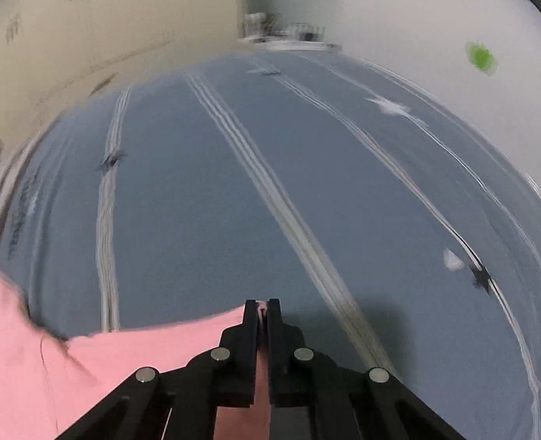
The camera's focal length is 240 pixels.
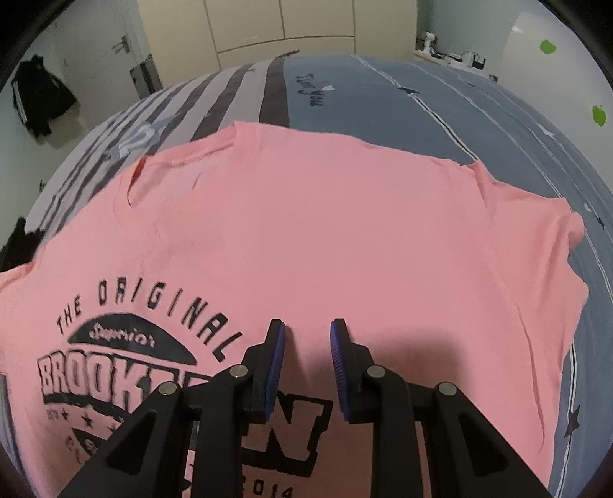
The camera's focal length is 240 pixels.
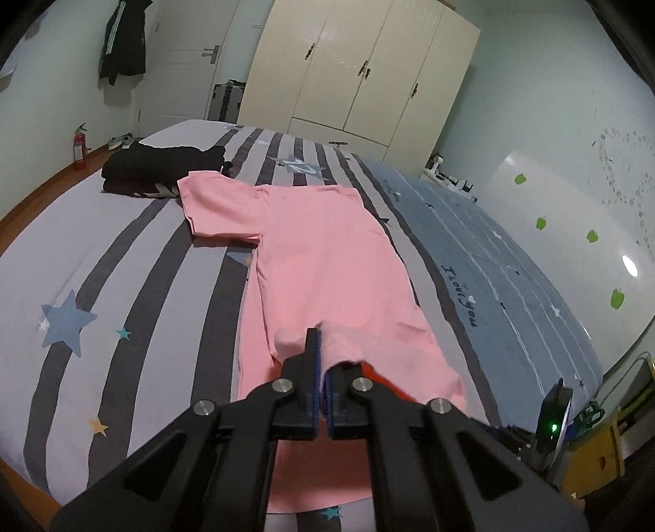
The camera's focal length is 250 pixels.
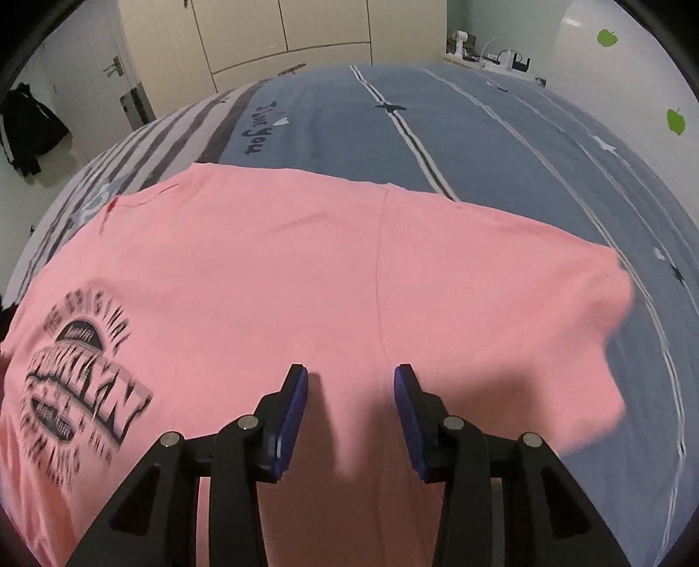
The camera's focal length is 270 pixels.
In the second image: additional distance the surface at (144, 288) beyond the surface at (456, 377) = 45 millimetres
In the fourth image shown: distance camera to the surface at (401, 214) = 181 millimetres
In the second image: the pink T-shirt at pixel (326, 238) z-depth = 162 millimetres
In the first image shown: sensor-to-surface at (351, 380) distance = 63 millimetres
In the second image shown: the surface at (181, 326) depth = 134 millimetres
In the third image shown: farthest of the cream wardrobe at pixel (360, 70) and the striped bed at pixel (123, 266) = the cream wardrobe
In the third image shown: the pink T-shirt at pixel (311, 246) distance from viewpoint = 446 millimetres
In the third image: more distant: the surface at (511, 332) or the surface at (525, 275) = the surface at (525, 275)
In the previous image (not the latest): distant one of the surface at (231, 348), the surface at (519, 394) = the surface at (519, 394)
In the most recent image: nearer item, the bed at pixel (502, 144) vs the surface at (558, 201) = the surface at (558, 201)
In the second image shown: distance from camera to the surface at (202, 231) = 173 millimetres
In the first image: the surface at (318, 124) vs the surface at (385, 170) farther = the surface at (318, 124)
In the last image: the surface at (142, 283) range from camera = 173 millimetres
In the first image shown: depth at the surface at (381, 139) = 286 millimetres
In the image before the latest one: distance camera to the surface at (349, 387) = 82 millimetres
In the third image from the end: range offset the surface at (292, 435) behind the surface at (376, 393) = 26 millimetres
